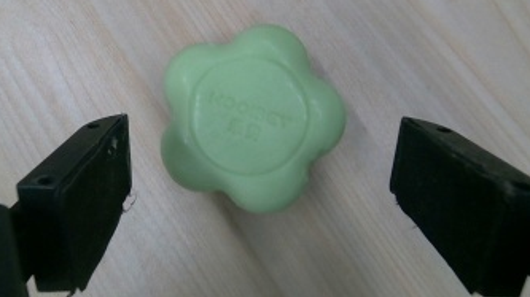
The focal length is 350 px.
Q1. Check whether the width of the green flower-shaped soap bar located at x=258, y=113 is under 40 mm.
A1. No.

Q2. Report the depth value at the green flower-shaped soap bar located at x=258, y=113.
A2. The range from the camera to the green flower-shaped soap bar located at x=258, y=113 is 111 mm.

